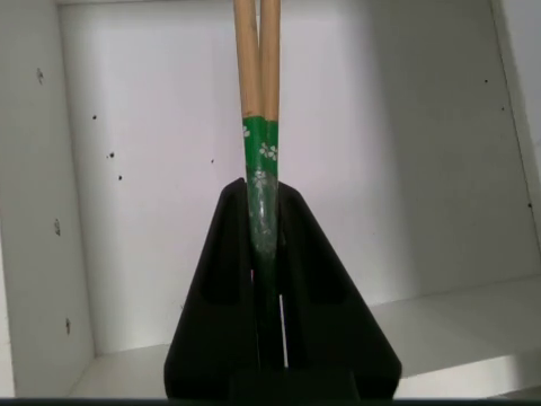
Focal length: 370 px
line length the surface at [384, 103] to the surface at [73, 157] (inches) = 10.5
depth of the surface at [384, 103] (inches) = 13.1
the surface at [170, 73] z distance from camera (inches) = 11.7
